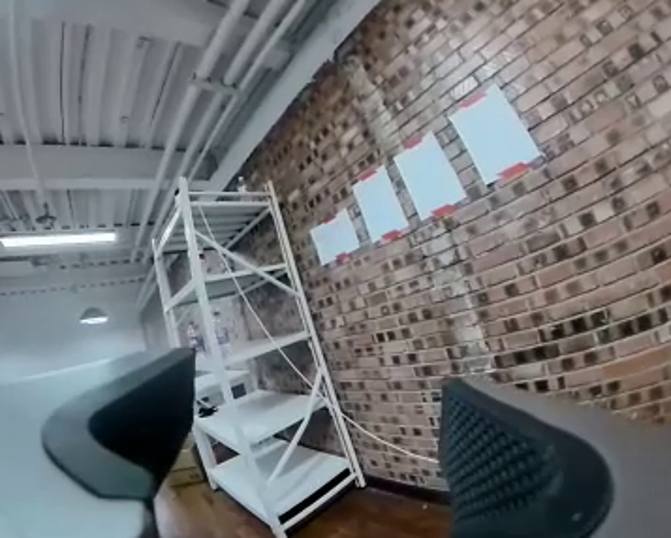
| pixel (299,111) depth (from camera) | 1.5 m |
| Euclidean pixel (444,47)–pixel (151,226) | 3.7 m |
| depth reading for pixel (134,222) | 3.5 m |
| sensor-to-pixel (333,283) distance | 1.5 m |
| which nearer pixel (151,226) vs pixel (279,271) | Pixel (279,271) |
